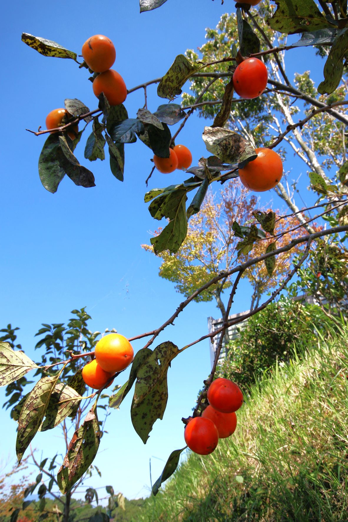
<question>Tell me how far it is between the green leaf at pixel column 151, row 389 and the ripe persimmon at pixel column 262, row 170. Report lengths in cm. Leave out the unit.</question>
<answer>34.7</answer>
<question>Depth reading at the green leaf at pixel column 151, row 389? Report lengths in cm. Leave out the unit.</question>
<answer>59.2</answer>
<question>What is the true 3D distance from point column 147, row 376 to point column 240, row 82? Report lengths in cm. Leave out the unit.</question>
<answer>45.2</answer>
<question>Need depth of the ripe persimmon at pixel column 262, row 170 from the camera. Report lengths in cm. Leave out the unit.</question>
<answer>59.9</answer>
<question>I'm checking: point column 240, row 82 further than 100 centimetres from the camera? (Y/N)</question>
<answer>N</answer>
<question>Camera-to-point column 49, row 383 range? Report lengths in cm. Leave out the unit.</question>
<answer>62.3</answer>
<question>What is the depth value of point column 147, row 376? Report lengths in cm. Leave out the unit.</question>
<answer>59.1</answer>
